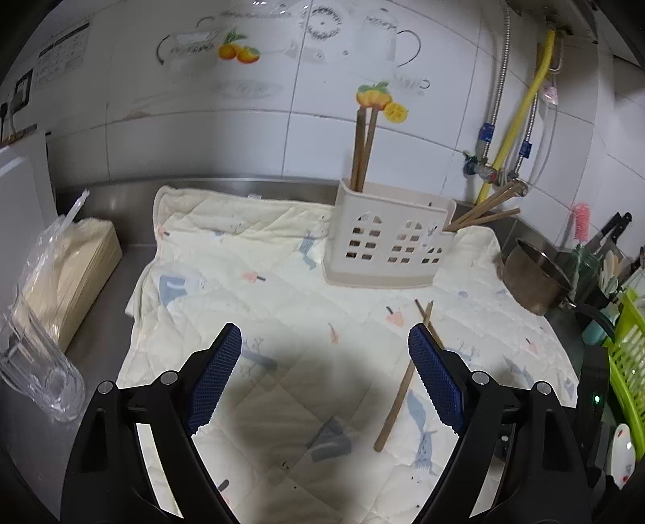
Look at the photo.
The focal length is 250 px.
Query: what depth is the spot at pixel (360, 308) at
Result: 33 centimeters.
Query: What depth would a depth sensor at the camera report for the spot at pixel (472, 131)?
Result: 40 centimeters.
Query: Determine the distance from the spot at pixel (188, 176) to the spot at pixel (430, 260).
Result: 41 centimeters.
